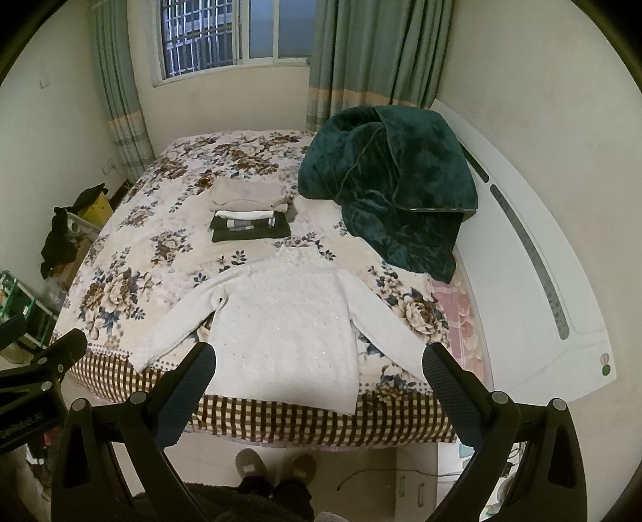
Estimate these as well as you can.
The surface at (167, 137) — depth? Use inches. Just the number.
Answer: 56.9
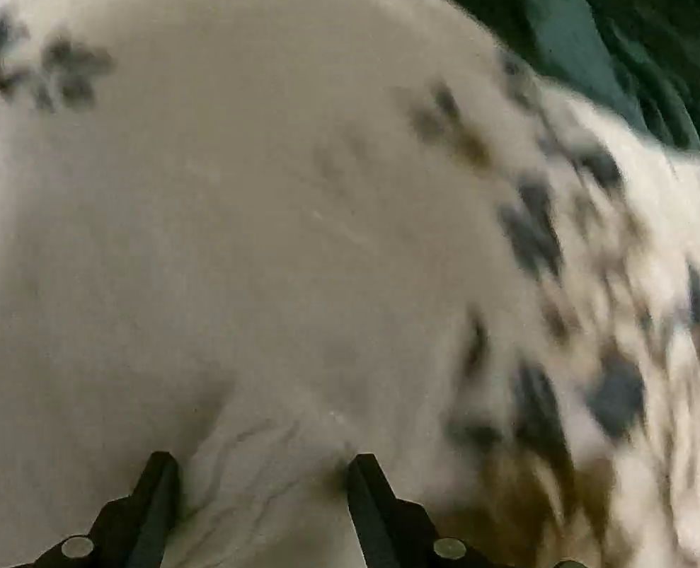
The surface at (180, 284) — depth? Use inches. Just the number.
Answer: 4.5
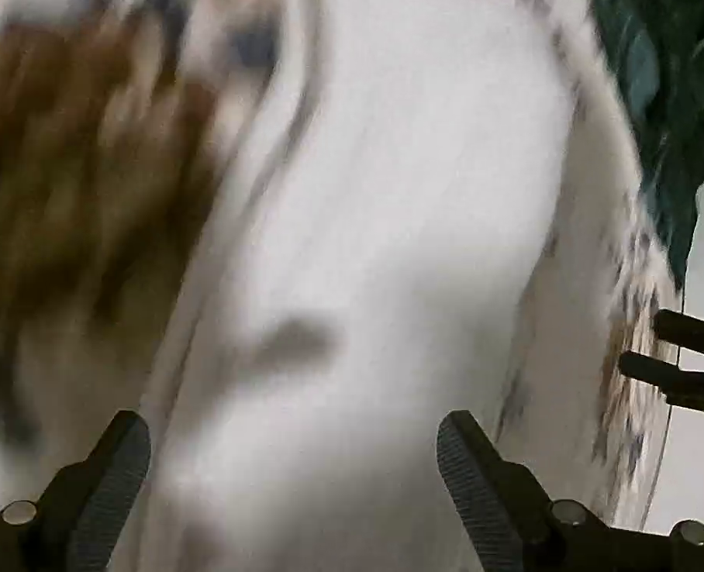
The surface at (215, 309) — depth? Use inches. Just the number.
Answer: 6.9
